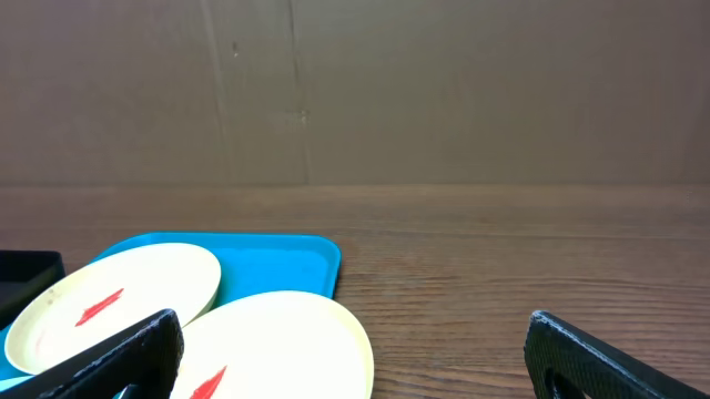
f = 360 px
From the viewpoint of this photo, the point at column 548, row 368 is 84 mm away.
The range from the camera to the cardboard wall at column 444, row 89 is 566 mm.
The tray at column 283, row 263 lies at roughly 432 mm from the camera.
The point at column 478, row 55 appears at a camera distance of 540 mm.
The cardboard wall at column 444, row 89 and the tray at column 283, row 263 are 364 mm apart.
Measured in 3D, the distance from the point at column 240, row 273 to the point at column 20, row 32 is 607 mm.
